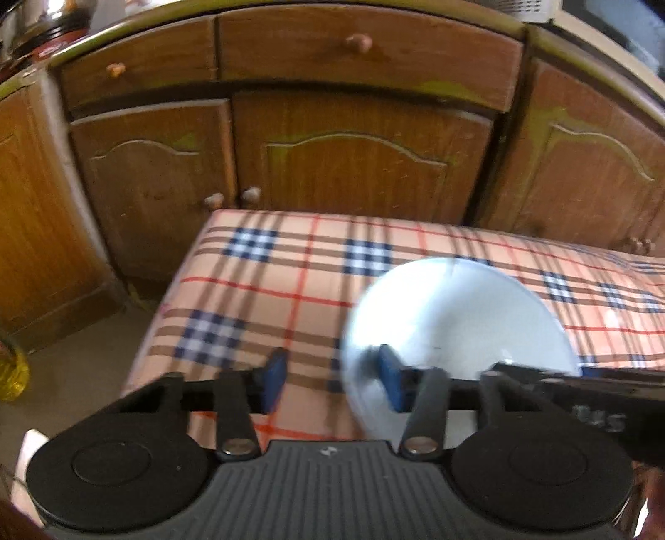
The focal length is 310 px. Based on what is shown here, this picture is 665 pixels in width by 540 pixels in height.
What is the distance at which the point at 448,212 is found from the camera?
0.46 m

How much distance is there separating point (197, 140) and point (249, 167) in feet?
0.31

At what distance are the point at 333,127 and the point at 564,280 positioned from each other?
0.35 meters

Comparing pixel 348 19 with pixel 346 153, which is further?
pixel 346 153

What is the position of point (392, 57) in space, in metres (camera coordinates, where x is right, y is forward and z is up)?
(0.071, 0.284, 0.260)

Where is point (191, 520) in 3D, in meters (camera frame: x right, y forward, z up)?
(-0.024, 0.037, -0.041)

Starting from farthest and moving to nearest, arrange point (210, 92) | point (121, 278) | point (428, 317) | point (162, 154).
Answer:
point (121, 278) → point (162, 154) → point (210, 92) → point (428, 317)

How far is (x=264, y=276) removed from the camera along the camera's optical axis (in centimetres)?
24.2

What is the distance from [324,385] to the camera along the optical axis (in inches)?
7.25

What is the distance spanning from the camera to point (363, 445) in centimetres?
6.1

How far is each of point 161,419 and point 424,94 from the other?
401 millimetres

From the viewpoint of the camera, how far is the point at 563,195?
376 mm

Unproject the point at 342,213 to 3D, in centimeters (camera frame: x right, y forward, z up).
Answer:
(1.8, 48.7, 11.1)

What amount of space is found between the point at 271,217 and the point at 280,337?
13.5 centimetres

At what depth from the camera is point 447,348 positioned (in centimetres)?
18.3

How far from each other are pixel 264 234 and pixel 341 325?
117 mm

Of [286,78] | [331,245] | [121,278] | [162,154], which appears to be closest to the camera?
[331,245]

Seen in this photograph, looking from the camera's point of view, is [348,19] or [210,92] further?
[210,92]

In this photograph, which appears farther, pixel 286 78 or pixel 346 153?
pixel 346 153

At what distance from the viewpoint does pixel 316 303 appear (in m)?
0.23

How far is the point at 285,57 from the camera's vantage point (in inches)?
11.77

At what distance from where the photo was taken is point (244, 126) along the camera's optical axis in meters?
0.40

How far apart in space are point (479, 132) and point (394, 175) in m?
0.14
